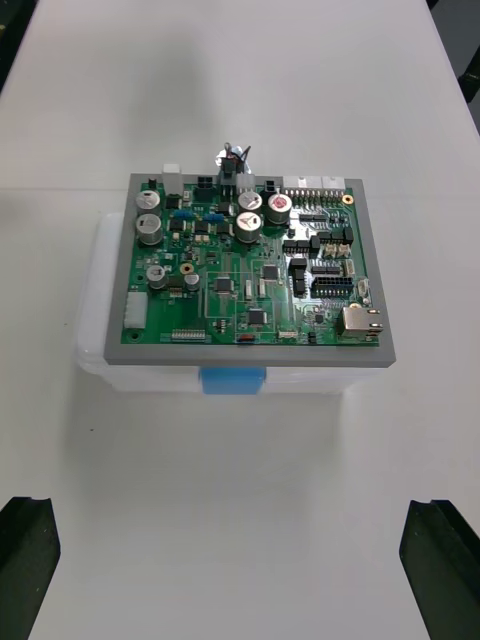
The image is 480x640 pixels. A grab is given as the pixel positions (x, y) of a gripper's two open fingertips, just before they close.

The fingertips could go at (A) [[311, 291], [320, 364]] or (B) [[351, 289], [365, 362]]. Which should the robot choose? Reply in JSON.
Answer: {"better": "B", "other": "misses"}

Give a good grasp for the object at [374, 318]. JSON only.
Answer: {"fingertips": [[353, 299], [361, 351]]}

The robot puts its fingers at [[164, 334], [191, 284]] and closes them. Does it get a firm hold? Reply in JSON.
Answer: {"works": false, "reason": "finger_hits_object"}

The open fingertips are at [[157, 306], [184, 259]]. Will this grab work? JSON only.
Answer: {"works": true}

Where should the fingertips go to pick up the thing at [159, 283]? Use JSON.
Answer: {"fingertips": [[173, 303], [177, 262]]}

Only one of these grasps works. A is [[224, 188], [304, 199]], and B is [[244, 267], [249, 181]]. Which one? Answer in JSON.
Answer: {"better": "B", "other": "misses"}

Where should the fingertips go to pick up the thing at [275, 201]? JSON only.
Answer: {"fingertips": [[203, 225], [317, 214]]}

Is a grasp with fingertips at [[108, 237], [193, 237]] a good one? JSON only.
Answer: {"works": true}

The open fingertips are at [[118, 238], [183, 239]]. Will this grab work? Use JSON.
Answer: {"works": true}

